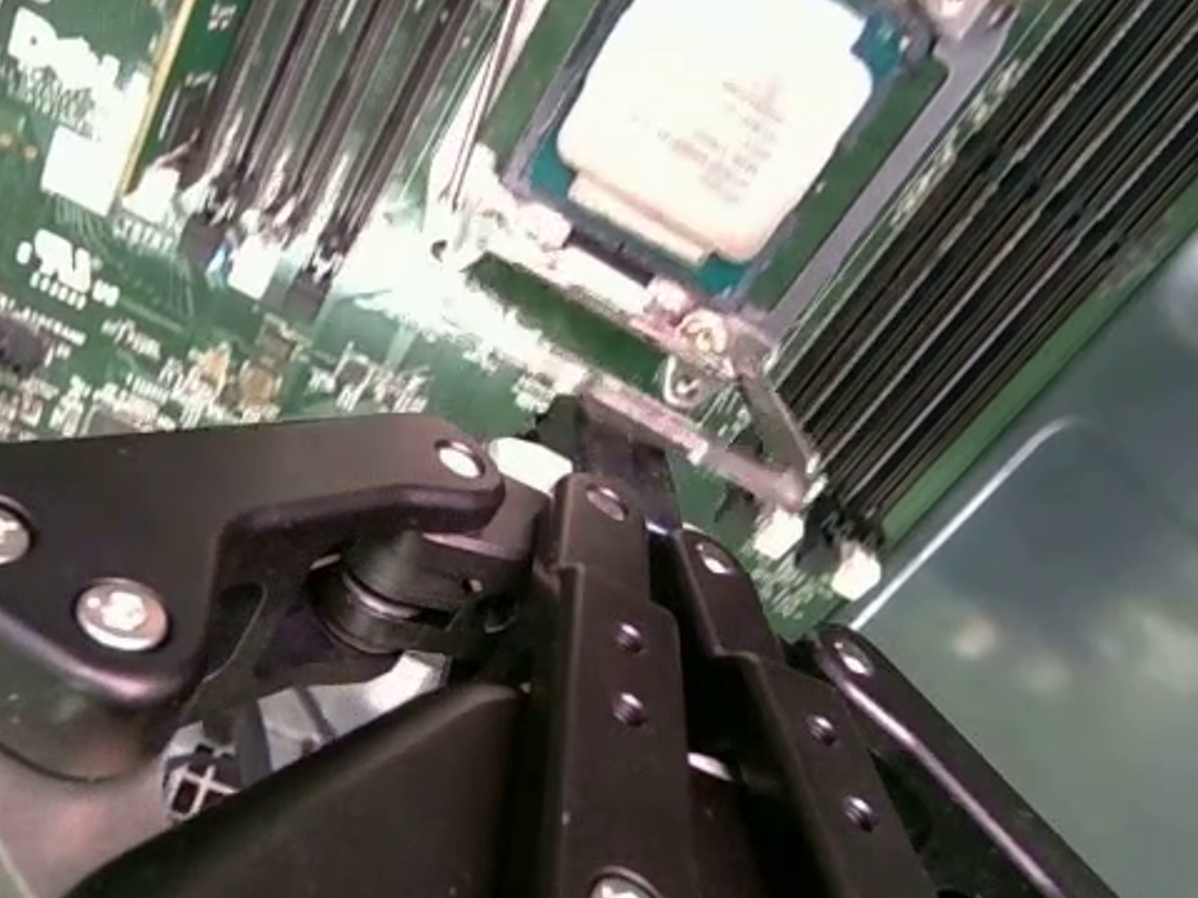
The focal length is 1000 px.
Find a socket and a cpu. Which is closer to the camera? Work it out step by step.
Socket: pixel (599, 278), depth ~ 18.8 cm
Cpu: pixel (736, 93), depth ~ 16.6 cm
Comparison: 16.6 < 18.8
Closer to the camera: cpu
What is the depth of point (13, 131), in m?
0.183
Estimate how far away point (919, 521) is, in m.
0.218
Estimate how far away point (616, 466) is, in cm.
14.1
